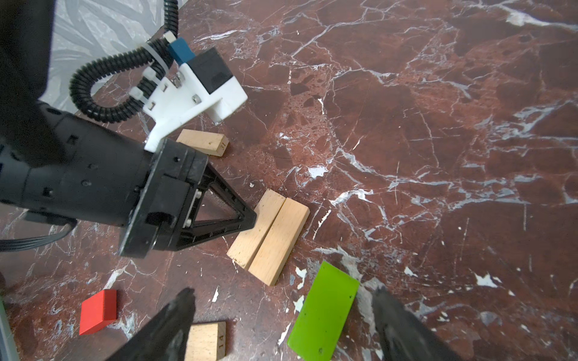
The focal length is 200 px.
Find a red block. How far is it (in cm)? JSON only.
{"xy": [99, 307], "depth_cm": 21.2}
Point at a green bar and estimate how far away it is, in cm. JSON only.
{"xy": [320, 322], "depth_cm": 14.4}
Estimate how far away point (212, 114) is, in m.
0.173
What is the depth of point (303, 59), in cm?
31.6
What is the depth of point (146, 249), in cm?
11.1
